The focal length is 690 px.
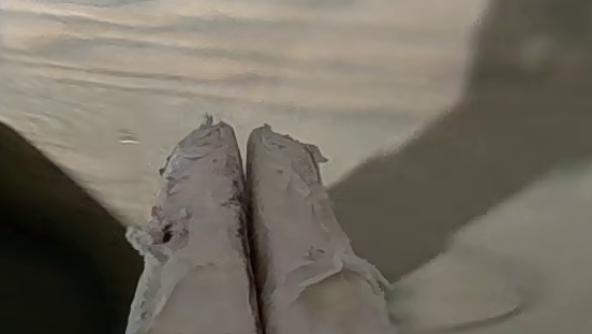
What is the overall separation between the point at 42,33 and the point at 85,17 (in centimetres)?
3.5

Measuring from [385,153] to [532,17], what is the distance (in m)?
0.137

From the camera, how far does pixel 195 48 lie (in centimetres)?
48.0

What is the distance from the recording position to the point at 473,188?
56.8cm

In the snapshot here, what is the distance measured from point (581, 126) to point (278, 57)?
8.72 inches

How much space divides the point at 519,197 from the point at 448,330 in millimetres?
178

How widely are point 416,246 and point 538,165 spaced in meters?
0.119

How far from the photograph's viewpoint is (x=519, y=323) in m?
0.685

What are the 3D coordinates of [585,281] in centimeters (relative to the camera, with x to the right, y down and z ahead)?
(24.5, 10.0, 64.4)

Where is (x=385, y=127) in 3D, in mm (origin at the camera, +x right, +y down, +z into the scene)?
(62, -29, 527)

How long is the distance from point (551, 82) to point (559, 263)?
0.630 feet

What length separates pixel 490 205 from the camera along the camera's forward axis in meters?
0.581

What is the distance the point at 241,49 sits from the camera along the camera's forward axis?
481 mm

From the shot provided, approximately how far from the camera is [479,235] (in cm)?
60.3

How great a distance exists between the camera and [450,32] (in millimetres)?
477

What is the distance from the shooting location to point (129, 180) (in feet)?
1.833

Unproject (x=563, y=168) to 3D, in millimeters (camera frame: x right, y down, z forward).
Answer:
(195, 2, 556)

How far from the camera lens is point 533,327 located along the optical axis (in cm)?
68.8
